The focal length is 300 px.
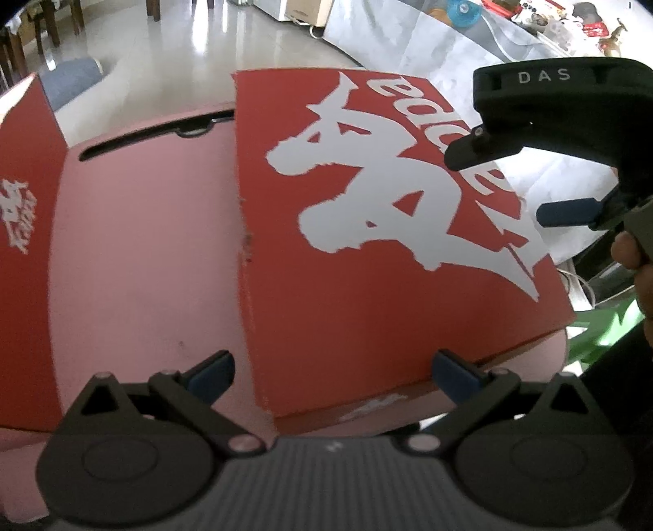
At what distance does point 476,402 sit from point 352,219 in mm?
137

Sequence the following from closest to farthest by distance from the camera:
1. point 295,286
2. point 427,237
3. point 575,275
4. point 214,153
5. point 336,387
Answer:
point 336,387, point 295,286, point 427,237, point 214,153, point 575,275

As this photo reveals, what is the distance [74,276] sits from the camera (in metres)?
0.177

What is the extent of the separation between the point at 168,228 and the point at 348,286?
15.2 centimetres

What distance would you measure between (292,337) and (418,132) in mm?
216

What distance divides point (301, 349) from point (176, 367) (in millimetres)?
92

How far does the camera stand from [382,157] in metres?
0.219

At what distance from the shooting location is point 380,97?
0.871 ft

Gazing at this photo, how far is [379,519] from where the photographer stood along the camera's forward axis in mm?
37

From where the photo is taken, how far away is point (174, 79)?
73.4cm

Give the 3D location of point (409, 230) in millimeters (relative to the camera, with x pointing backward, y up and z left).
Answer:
(-190, 32, -48)

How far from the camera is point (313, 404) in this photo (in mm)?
131

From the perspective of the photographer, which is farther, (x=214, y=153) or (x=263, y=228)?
(x=214, y=153)

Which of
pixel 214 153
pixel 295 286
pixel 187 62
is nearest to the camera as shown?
pixel 295 286

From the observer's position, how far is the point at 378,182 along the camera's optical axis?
8.09 inches

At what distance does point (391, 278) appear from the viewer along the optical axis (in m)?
0.171

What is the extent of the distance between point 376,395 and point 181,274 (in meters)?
0.154

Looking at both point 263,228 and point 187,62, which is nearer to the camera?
point 263,228

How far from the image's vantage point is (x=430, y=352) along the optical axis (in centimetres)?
15.4

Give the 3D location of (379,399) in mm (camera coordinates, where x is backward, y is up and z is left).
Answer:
(-145, -60, -23)

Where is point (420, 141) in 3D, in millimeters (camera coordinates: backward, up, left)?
(-240, 122, -76)

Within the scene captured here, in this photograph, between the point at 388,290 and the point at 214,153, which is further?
the point at 214,153

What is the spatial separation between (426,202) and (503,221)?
0.070 meters
